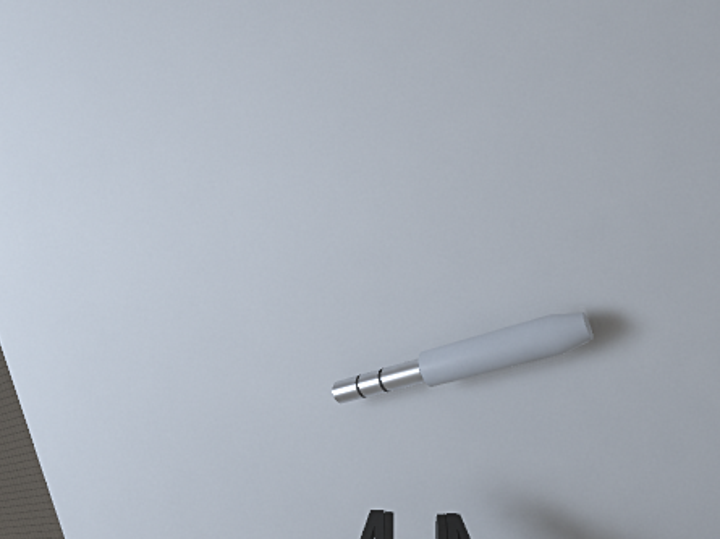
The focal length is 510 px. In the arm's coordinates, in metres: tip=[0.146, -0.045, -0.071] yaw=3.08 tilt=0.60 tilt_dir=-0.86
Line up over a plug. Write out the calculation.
Plug: pixel (474, 356)
Spot straight below the gripper: (441, 476)
Error right in the picture ~ 0.010 m
Error up in the picture ~ 0.040 m
Picture right, in the arm's axes = (cos(yaw), sin(yaw)) = (cos(3.08), sin(3.08)) = (-0.998, 0.062)
Picture up, in the arm's axes = (-sin(yaw), cos(yaw)) = (-0.062, -0.998)
Move = error right * picture right + error up * picture up = 0.010 * (-0.998, 0.062) + 0.040 * (-0.062, -0.998) = (-0.012, -0.039) m
New position = tip + move = (0.146, -0.045) + (-0.012, -0.039) = (0.134, -0.084) m
Length of the move = sqrt((-0.012)**2 + (-0.039)**2) = 0.041 m
Lined up to begin with (within 0.02 m)? 0.041 >= 0.02, so no
